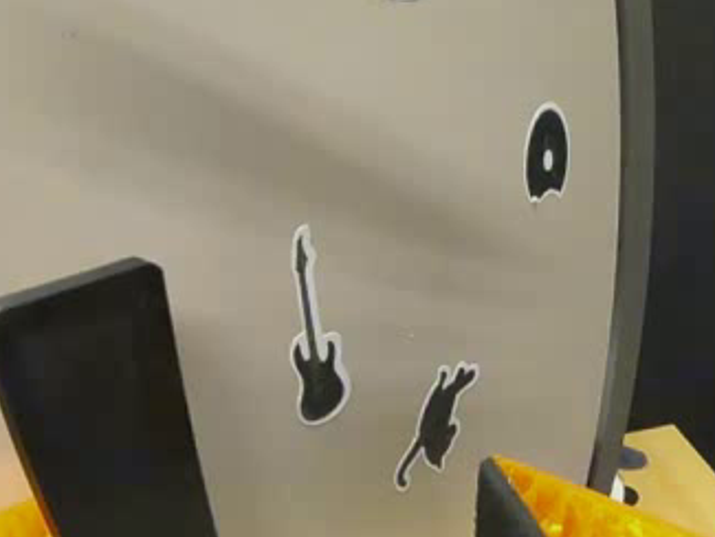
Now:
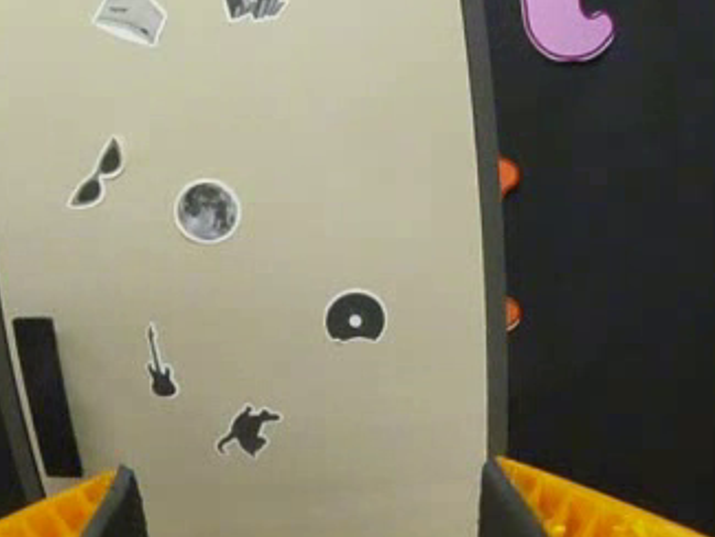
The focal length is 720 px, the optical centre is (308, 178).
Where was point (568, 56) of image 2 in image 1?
out of view
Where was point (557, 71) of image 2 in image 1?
out of view
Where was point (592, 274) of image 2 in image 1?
[683, 151]
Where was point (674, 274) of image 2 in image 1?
out of view
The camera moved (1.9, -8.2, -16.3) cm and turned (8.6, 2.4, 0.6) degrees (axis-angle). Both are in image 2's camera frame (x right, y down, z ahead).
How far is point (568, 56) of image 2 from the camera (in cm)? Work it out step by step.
Match in image 1: out of view, so can't triangulate
Depth by eye: about 102.8 cm
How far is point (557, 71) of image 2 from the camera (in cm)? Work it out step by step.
Match in image 1: out of view, so can't triangulate
Depth by eye: about 102.7 cm
